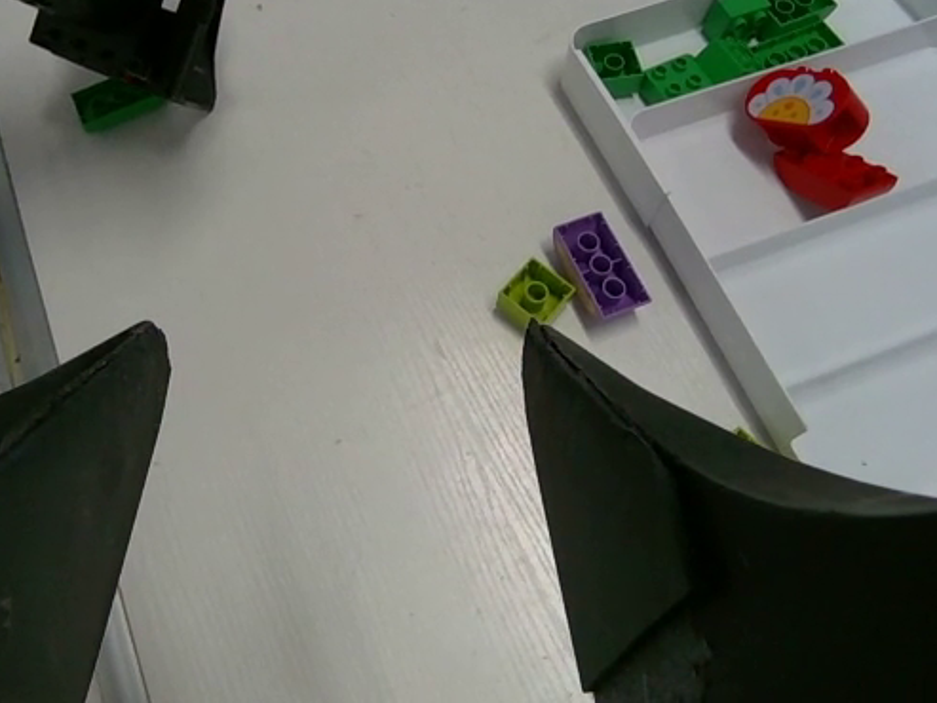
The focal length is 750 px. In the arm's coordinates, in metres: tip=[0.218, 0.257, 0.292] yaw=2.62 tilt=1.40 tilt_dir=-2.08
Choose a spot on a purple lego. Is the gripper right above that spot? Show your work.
Purple lego: at (595, 265)
Spot straight below the gripper: (376, 546)
Gap right in the picture ≈ 0.130 m
Gap up in the picture ≈ 0.158 m
Picture right, in the arm's axes = (cos(yaw), sin(yaw)) = (cos(2.62), sin(2.62)) = (-0.867, 0.498)
Picture up, in the arm's axes = (-sin(yaw), cos(yaw)) = (-0.498, -0.867)
Move = gap right · picture right + gap up · picture up = 0.130 · (-0.867, 0.498) + 0.158 · (-0.498, -0.867) = (-0.191, -0.072) m
Target = tip + move = (0.218, 0.257) + (-0.191, -0.072) = (0.027, 0.185) m
Distance to move = √((-0.191)² + (-0.072)²) = 0.204 m
Lined up (within 0.02 m)? 0.204 ≥ 0.02, so no
